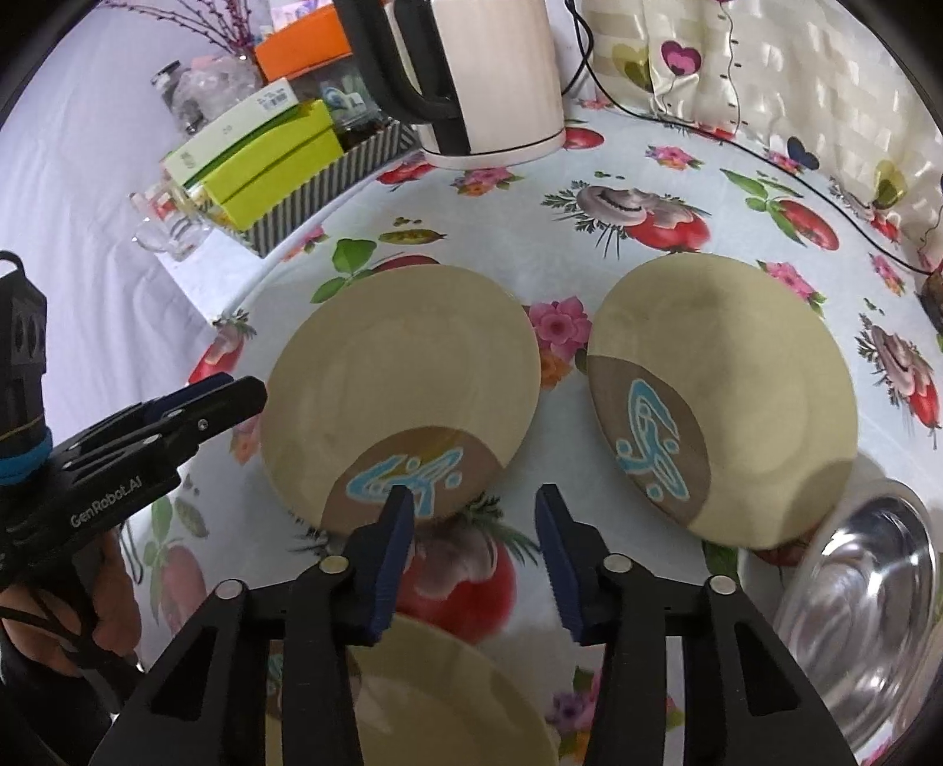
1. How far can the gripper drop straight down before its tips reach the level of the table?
approximately 0.8 inches
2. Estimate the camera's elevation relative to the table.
approximately 5.9 inches
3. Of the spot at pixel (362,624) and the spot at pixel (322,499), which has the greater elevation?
the spot at pixel (362,624)
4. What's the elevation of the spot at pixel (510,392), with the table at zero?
approximately 0.6 inches
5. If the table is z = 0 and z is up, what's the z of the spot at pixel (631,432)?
approximately 0.7 inches
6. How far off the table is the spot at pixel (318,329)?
approximately 0.7 inches
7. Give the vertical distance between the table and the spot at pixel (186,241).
approximately 0.7 inches
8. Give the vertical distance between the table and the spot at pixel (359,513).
approximately 0.7 inches
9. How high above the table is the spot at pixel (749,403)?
approximately 0.0 inches
